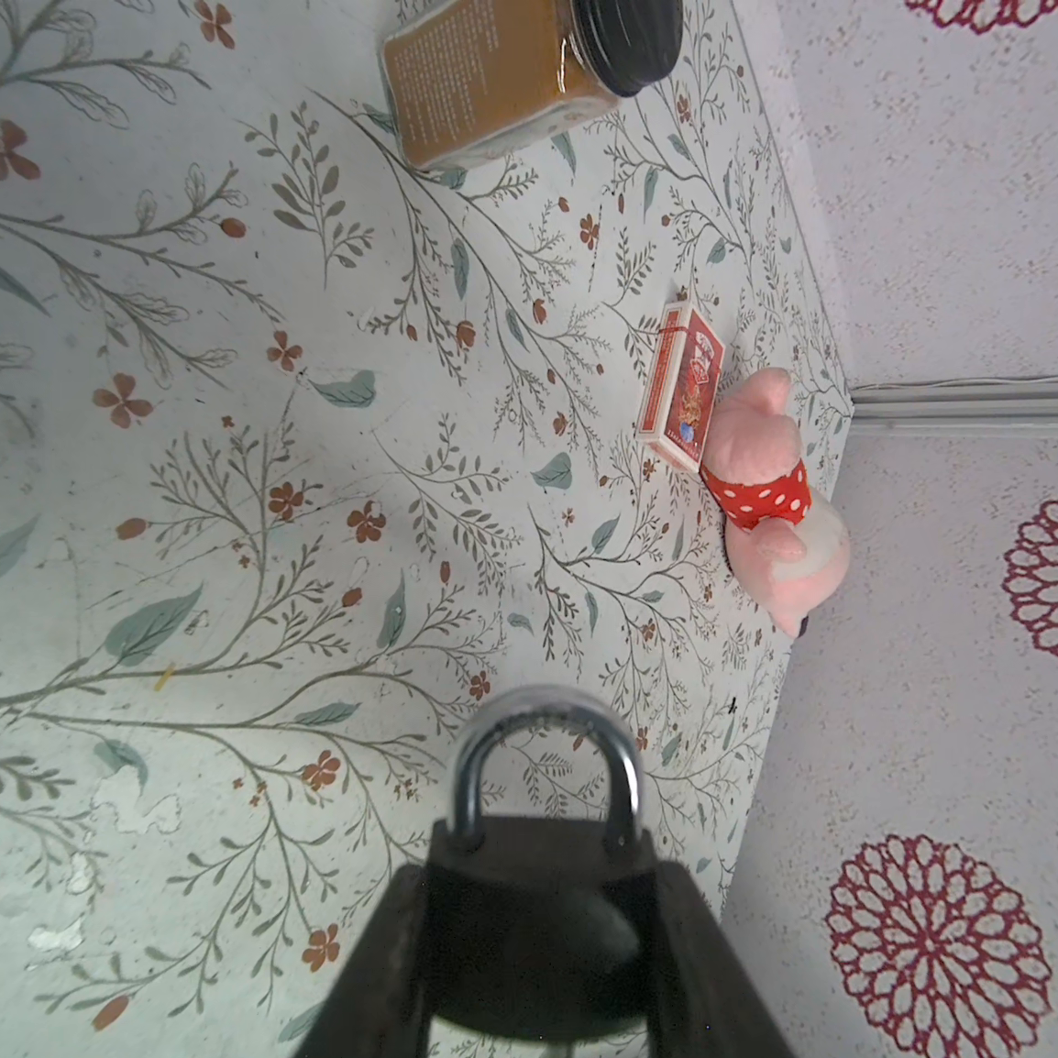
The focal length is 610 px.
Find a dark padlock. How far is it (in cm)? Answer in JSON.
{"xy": [539, 887], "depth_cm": 7.9}
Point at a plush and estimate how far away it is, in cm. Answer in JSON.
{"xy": [784, 524], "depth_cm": 44.6}
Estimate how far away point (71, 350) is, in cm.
17.6
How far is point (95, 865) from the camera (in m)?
0.194
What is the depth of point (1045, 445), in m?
0.662
